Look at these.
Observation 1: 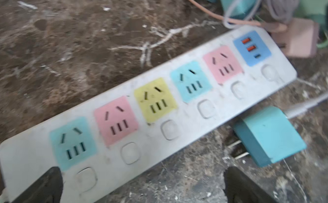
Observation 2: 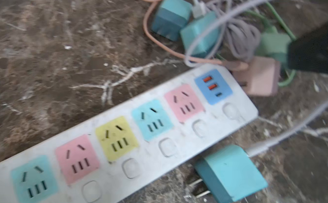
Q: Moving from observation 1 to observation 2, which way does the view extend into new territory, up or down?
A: Up.
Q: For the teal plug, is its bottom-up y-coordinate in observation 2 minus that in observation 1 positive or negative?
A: Negative.
